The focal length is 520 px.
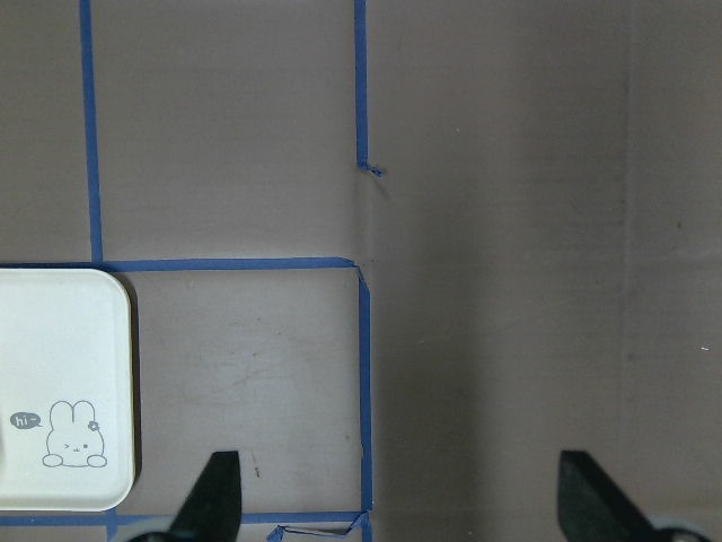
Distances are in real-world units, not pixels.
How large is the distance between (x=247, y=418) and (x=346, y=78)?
322mm

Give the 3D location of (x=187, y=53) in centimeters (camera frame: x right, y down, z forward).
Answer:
(-15.5, -19.4, 46.1)

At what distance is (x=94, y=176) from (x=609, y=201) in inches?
18.31

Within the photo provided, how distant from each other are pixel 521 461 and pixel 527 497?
0.118 ft

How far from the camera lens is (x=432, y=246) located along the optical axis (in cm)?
47.6

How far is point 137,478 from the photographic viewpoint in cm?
49.1

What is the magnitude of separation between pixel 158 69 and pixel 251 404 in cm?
31.3

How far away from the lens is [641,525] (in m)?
0.112

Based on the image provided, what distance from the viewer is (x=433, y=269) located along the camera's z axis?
1.567 feet

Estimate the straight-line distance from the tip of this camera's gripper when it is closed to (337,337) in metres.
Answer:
0.324

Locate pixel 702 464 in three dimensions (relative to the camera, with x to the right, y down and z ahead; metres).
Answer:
(0.322, 0.182, 0.495)

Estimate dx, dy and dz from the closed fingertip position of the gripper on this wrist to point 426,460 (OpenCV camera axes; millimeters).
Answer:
(47, 118, 331)

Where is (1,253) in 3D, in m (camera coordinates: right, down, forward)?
(-0.329, -0.018, 0.473)

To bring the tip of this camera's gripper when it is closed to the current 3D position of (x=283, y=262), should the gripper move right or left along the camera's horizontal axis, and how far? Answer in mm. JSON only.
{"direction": "left", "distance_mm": 85}

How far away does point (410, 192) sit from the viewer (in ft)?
1.547

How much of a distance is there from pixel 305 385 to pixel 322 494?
0.105 m

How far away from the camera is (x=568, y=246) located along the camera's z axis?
1.565 ft

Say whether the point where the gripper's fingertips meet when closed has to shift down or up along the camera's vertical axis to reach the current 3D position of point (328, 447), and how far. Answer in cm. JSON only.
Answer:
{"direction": "down", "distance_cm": 10.6}

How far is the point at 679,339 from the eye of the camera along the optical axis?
1.591ft

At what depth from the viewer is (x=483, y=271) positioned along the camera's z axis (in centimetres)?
47.8

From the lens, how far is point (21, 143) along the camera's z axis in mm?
466

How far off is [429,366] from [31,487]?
0.390m
